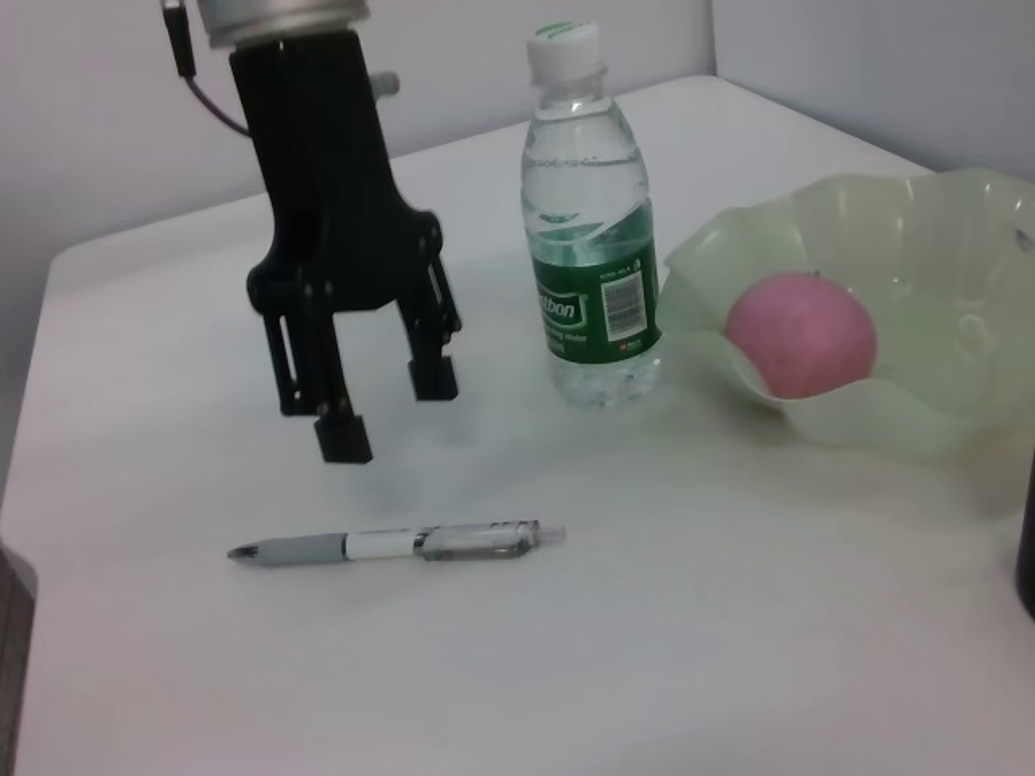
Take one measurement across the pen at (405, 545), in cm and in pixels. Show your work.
Actual size ≈ 14.9 cm
Edges: (228, 556), (564, 537)
Size in the image = sqrt((564 - 228)^2 + (556 - 537)^2) = 337 px
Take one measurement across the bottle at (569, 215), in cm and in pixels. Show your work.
Actual size ≈ 5.8 cm
Edges: (524, 221), (651, 207)
Size in the image = sqrt((651 - 524)^2 + (221 - 207)^2) = 128 px
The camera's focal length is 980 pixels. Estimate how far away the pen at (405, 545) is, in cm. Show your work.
Depth = focal length * actual size / size in the image = 980 * 14.9 / 337 = 43.3 cm
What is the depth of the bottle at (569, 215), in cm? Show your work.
Depth = focal length * actual size / size in the image = 980 * 5.8 / 128 = 44.4 cm
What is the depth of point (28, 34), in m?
0.73
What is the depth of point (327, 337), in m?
0.37
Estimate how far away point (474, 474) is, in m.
0.46
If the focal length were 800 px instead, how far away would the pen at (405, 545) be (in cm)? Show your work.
Depth = focal length * actual size / size in the image = 800 * 14.9 / 337 = 35.4 cm
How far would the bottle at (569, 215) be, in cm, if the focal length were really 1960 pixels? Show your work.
Depth = focal length * actual size / size in the image = 1960 * 5.8 / 128 = 88.8 cm
